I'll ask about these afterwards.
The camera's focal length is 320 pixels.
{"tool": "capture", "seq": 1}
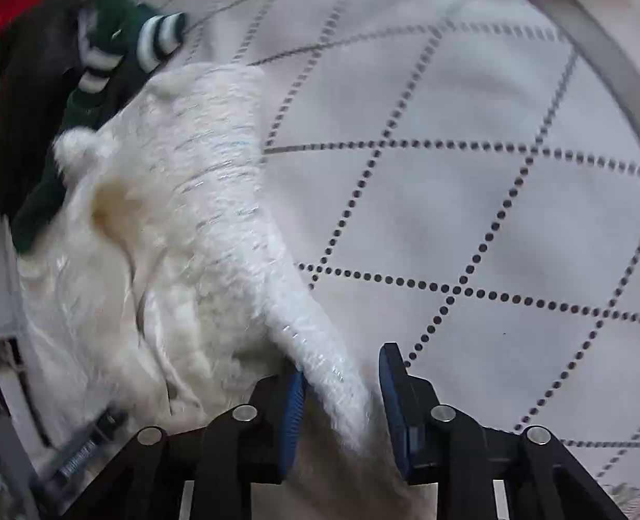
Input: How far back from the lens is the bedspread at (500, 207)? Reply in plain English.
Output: Looks like 0.113 m.
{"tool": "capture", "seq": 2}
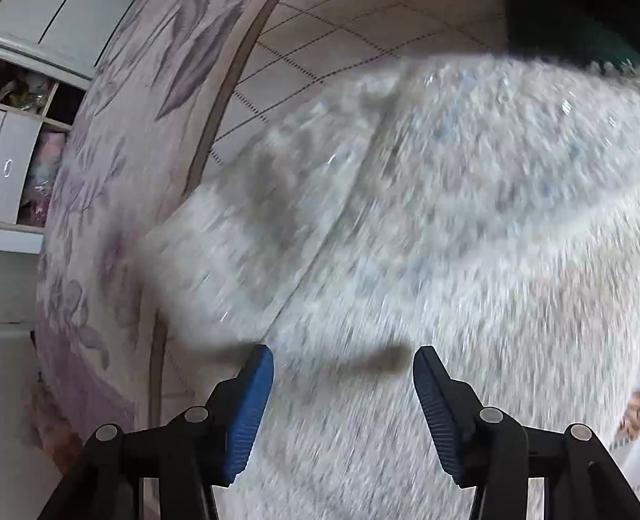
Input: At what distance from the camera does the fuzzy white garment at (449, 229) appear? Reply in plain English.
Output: Close to 0.106 m.
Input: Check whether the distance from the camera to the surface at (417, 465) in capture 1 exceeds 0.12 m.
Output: nope
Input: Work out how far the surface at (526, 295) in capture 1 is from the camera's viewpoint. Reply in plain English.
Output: The depth is 0.106 m.
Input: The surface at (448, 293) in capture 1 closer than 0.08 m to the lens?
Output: nope
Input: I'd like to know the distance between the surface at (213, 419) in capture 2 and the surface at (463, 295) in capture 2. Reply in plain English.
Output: I'd say 0.092 m.
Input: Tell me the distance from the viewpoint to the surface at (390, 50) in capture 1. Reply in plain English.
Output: The depth is 0.138 m.
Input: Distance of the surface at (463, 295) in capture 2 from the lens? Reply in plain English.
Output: 0.108 m.
